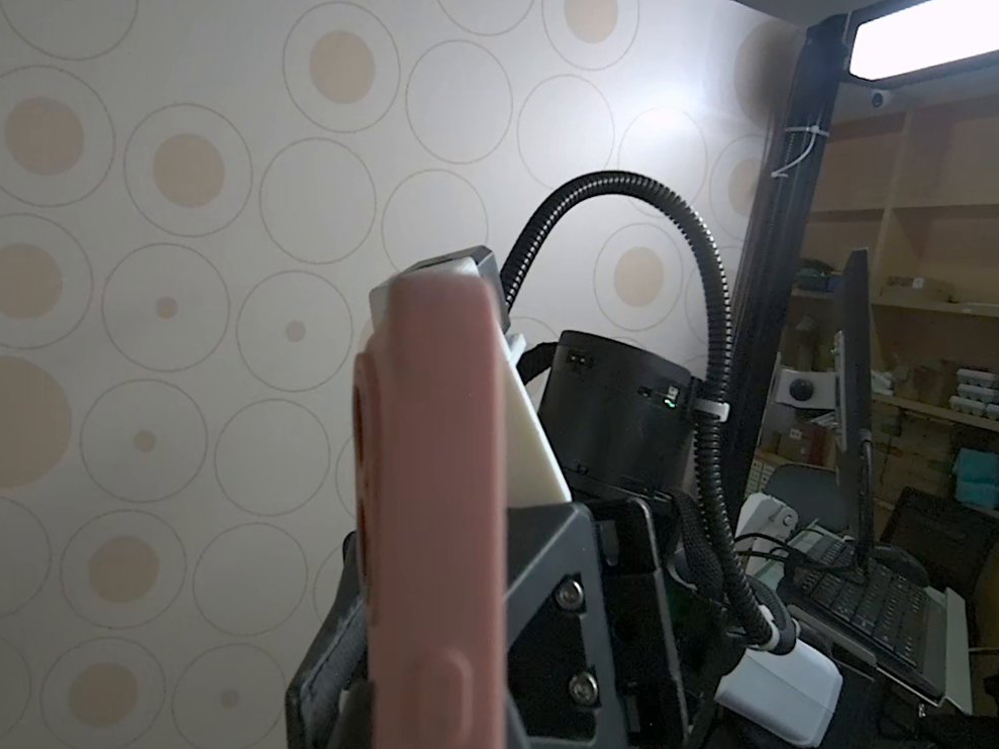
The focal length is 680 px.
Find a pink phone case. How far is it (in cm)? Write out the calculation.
Position in the image: (433, 361)
Opposite edges: (367, 605), (502, 603)
Size in pixels = √((502 - 367)² + (605 - 603)²) = 135 px
Physical size ≈ 1.2 cm
Distance from the camera = focal length · physical size / size in pixels = 680 · 1.2 / 135 = 6.0 cm
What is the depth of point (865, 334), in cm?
60.8
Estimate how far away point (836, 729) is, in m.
0.42
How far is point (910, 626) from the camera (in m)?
0.71
